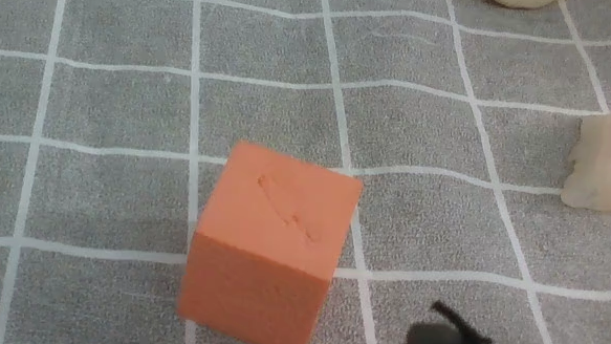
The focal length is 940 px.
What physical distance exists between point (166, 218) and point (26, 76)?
7.3 centimetres

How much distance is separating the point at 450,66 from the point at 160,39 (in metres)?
0.105

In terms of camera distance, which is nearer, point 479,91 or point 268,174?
point 268,174

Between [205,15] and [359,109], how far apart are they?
0.068 m

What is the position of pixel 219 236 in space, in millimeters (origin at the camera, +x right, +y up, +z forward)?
(-21, -16, 226)

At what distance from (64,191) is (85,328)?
4.8 centimetres

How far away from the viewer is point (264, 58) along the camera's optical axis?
0.332m

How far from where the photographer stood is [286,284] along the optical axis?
0.229m

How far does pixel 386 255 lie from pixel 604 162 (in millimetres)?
88

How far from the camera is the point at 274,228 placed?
0.232 meters

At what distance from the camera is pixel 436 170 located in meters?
0.311

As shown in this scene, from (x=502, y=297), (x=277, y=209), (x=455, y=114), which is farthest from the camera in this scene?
(x=455, y=114)

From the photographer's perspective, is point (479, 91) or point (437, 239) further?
point (479, 91)

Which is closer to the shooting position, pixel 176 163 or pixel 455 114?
pixel 176 163

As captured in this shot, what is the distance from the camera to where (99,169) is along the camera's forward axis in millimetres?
280

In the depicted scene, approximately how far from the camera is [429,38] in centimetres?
36.0

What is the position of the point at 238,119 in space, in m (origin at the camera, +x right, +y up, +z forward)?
(-0.022, 0.017, 0.308)

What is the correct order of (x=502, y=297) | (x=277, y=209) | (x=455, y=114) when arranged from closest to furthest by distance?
1. (x=277, y=209)
2. (x=502, y=297)
3. (x=455, y=114)

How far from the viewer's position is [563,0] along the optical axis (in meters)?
0.396

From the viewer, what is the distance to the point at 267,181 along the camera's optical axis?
9.55 inches

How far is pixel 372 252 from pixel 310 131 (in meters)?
0.050

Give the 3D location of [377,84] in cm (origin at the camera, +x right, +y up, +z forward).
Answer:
(2.5, 3.1, 33.4)

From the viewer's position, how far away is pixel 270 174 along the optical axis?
9.62 inches
